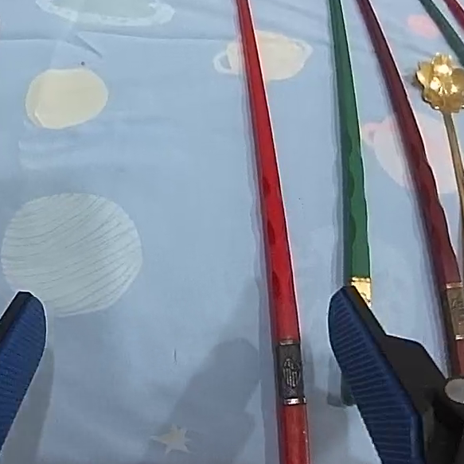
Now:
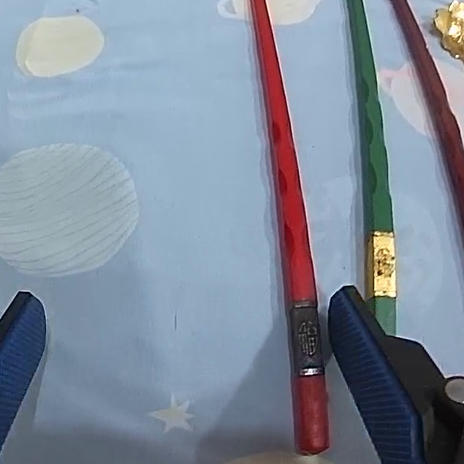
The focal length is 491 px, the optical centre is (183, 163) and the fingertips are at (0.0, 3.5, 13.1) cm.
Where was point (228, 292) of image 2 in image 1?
[222, 330]
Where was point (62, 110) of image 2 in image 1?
[69, 161]
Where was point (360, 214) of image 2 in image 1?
[341, 262]
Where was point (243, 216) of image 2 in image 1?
[236, 262]
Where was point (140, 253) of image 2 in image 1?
[142, 295]
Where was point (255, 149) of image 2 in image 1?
[247, 201]
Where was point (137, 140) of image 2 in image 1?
[139, 192]
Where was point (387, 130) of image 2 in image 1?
[368, 182]
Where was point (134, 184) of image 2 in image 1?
[137, 233]
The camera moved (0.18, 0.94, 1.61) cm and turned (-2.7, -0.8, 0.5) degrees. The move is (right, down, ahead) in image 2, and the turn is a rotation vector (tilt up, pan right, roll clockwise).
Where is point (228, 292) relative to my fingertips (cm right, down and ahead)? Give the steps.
In image 1: (222, 330)
Lens distortion: too large to triangulate
Depth ~ 12.9 cm
Right of the camera = (x - centre x) * depth / focal length = (228 - 183) * 12.9 / 491 = 1.2 cm
Down from the camera = (y - centre y) * depth / focal length = (292 - 163) * 12.9 / 491 = 3.4 cm
Offset = (right, down, depth) - fingertips = (1.2, 3.4, 12.9) - (0.0, 3.5, 13.1) = (1.2, -0.1, -0.2) cm
Between the fingers? yes
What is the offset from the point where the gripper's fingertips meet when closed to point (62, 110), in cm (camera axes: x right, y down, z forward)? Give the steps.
In image 1: (69, 161)
Lens distortion: small
Corrected for the turn = (69, 161) rotated by (2.7, 0.8, -0.5) degrees = (76, 139)
Disparity in y = 139 - 110 = 29 px
Pixels from centre = 139 - 163 = -24 px
Depth = (focal length * move down - pixels from centre * move ahead) / disparity = (491 * 0.94 - (-24) * 1.61) / 29 = (461.54 - (-38.64)) / 29 = 500.18 / 29 = 17.2 cm
Right of the camera = (x - centre x) * depth / focal length = (62 - 183) * 17.2 / 491 = -4.2 cm
Down from the camera = (y - centre y) * depth / focal length = (110 - 163) * 17.2 / 491 = -1.9 cm
Offset = (right, down, depth) - fingertips = (-4.2, -1.9, 17.2) - (0.0, 3.5, 13.1) = (-4.2, -5.4, 4.1) cm
Between the fingers? no
